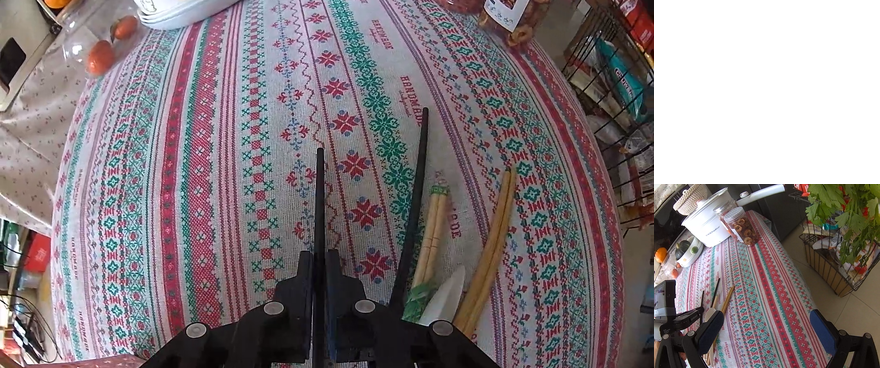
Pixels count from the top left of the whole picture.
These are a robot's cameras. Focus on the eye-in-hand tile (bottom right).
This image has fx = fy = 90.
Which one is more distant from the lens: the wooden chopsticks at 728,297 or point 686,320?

The wooden chopsticks at 728,297.

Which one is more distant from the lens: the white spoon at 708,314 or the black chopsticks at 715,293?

The black chopsticks.

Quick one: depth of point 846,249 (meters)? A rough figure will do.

Approximately 0.13 meters.

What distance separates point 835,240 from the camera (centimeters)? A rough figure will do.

Approximately 23 centimeters.

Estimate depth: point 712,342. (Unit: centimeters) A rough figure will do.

Approximately 7 centimeters.

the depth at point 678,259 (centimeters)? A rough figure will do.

Approximately 36 centimeters.

